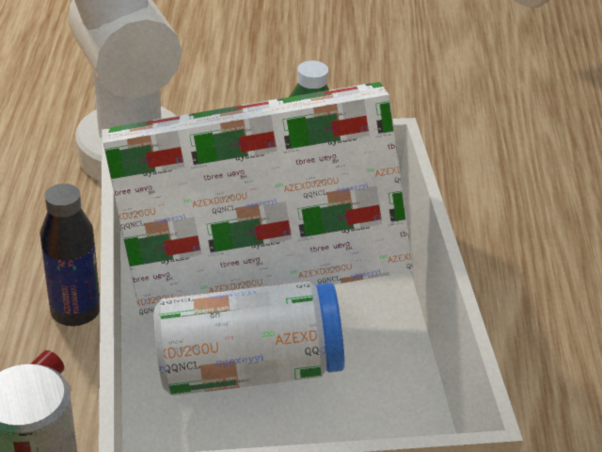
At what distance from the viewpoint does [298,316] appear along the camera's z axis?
94.0 cm

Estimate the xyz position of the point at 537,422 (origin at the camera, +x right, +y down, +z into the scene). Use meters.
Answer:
(0.203, 0.168, 1.021)

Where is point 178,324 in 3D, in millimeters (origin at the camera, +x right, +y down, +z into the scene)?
(-97, 78, 938)

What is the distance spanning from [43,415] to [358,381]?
0.306 meters

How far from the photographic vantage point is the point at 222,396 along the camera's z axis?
1.024 m

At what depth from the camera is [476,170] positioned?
1290 millimetres

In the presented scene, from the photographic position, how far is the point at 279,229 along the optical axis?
101.5cm

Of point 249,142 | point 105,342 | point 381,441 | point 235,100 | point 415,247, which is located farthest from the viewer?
point 235,100

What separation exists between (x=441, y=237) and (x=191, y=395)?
0.255m

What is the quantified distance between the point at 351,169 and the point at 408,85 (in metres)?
0.435

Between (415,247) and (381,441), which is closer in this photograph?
(381,441)

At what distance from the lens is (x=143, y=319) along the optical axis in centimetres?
109.1

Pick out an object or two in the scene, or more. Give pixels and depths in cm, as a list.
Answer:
- bottle (69, 258): 103.3 cm
- jar (248, 337): 93.5 cm

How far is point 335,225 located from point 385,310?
0.135 meters

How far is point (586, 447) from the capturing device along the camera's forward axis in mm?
1001

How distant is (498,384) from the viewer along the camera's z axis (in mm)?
890

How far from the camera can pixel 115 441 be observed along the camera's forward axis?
0.857 meters

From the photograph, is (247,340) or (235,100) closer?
(247,340)
